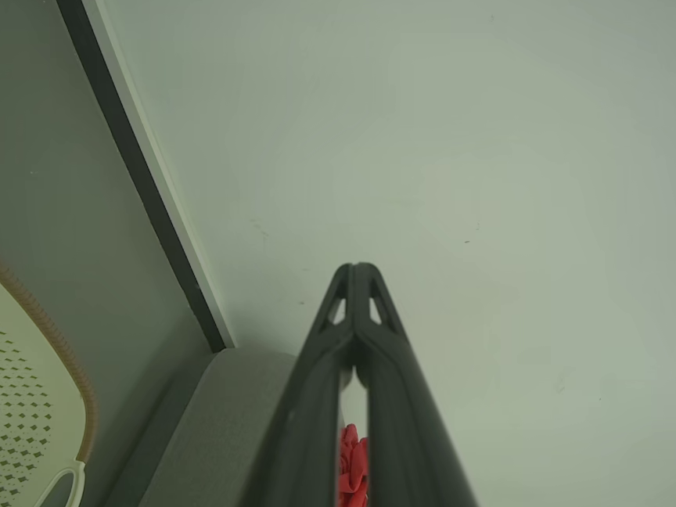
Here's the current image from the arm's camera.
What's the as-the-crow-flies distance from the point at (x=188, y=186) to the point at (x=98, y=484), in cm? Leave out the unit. 51.8
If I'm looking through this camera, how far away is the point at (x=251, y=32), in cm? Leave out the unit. 55.1
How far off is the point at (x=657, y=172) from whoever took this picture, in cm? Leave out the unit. 59.1
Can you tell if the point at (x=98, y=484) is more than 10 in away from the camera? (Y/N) Y
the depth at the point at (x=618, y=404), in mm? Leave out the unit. 887
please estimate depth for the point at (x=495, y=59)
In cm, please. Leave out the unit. 53.7
